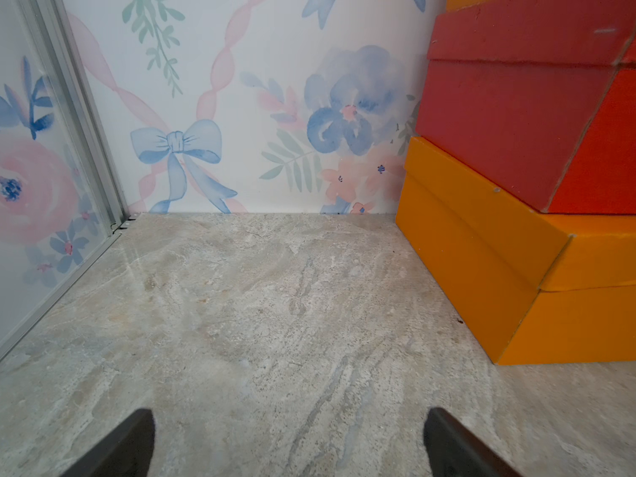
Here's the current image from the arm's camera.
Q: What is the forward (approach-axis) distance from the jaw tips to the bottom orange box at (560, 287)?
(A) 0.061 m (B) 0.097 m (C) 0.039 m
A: B
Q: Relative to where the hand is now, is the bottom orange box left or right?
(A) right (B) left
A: A
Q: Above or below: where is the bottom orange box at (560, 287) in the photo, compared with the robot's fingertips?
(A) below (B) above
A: B
